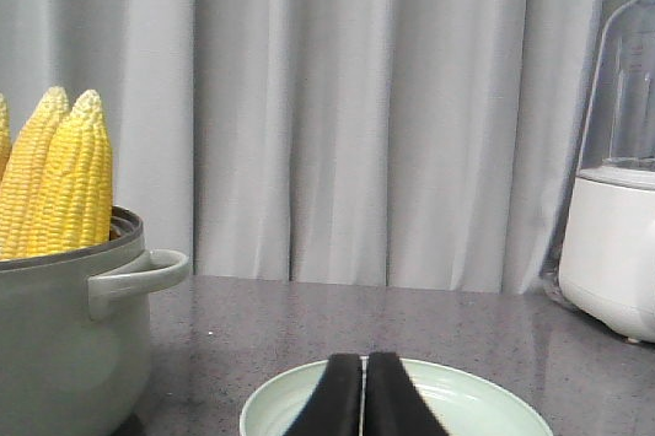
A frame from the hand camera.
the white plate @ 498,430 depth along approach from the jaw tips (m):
0.239
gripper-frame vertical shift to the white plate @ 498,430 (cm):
down 19.5
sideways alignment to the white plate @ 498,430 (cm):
right 9.2
